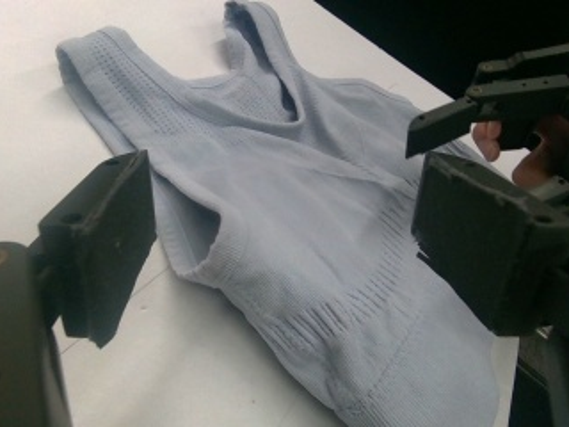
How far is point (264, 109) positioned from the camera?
0.982 ft

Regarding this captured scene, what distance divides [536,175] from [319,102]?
0.511ft

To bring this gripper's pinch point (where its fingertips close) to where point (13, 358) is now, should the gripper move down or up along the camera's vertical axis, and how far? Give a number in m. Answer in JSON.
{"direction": "down", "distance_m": 0.024}

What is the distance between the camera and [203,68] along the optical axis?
325mm

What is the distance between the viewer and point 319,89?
1.048 ft

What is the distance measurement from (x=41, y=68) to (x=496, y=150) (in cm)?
29.9

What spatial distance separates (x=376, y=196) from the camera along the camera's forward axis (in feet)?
0.923

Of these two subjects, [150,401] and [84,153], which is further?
[84,153]

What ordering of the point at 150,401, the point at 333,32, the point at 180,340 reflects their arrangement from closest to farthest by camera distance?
the point at 150,401
the point at 180,340
the point at 333,32

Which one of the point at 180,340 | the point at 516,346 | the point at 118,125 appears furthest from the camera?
the point at 516,346

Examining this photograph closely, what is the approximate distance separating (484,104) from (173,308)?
0.199 meters

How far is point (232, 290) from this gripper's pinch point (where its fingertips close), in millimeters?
89

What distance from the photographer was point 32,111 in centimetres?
22.6

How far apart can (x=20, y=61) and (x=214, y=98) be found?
131 millimetres

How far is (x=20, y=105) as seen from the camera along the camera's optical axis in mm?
224

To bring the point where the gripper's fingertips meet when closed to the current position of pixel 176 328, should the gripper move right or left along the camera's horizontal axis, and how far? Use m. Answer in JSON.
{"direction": "left", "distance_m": 0.050}

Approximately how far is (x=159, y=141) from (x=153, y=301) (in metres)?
0.106

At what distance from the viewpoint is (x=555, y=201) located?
0.182m

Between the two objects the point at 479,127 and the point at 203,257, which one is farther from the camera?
the point at 479,127

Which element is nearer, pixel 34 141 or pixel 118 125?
pixel 34 141

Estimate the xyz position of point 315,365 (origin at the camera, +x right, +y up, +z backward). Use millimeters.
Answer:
(14, -72, -184)

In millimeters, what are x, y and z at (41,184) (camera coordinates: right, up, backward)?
(-131, 16, -200)

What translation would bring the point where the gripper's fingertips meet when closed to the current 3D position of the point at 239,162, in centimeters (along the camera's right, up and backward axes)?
(-2.8, 2.9, -15.0)

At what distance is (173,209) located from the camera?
21.6 centimetres

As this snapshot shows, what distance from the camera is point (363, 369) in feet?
0.593

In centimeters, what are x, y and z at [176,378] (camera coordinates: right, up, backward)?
(-4.9, -7.4, -17.1)

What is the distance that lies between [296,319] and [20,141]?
183 millimetres
